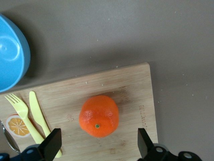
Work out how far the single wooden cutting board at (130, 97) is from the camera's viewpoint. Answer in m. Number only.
0.262
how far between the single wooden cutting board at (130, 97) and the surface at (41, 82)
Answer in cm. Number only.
18.4
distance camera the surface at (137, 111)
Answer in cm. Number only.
27.3
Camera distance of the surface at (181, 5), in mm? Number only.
222
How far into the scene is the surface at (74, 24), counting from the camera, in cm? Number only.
22.9
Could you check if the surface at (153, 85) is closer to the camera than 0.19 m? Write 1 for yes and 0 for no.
0
